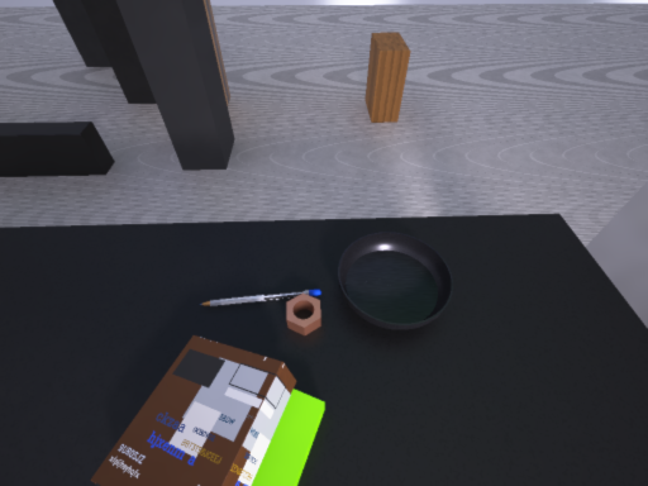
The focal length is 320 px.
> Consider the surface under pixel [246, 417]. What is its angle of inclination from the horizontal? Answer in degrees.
15
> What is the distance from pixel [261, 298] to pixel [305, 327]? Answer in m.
0.073
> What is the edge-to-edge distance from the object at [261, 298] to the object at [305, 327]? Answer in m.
0.006
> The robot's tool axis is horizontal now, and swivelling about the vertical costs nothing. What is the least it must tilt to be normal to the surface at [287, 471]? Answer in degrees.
90
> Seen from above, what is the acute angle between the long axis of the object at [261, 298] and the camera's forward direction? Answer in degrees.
83
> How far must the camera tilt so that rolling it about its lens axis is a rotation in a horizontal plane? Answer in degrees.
41
